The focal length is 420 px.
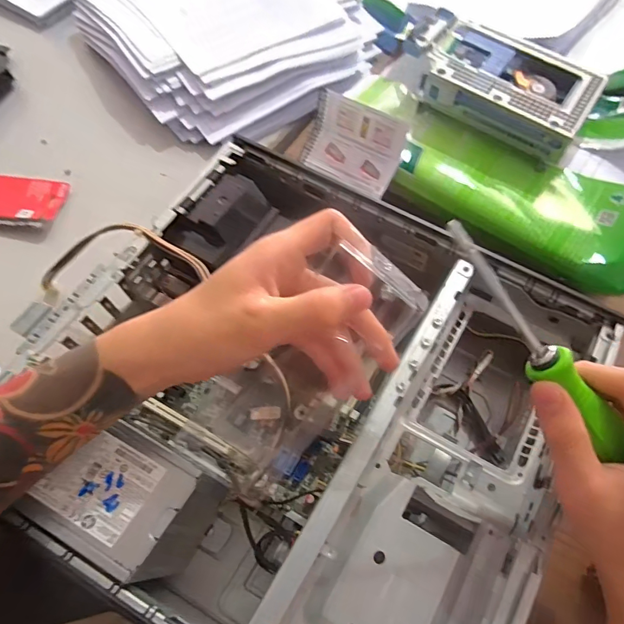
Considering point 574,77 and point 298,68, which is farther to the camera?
point 298,68

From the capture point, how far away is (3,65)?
611 millimetres

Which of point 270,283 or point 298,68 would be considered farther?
point 298,68

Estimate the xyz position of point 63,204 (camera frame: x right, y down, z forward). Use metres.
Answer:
(-0.262, -0.108, 0.503)

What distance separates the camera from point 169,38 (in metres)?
0.556

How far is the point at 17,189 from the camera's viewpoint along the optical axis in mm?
512

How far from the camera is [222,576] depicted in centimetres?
30.9

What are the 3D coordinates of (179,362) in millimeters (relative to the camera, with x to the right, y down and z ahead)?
(-67, 29, 224)

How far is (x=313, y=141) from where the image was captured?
49.4 cm

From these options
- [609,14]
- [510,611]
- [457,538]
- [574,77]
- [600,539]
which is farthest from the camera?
[609,14]

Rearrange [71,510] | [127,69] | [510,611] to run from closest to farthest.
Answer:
[510,611], [71,510], [127,69]

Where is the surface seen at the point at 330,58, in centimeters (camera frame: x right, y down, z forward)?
(3.0, -30.3, 57.0)

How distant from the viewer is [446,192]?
1.449ft

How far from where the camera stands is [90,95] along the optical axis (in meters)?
0.604

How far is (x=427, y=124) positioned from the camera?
1.566 feet

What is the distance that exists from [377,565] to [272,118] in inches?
19.85

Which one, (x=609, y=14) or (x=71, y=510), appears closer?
(x=71, y=510)

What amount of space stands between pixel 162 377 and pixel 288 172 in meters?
0.234

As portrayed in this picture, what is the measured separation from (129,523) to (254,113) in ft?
1.535

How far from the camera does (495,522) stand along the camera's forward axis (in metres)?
0.260

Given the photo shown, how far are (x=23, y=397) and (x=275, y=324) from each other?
13.5 centimetres

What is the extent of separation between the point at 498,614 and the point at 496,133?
1.422ft

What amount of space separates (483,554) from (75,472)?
27.0 cm
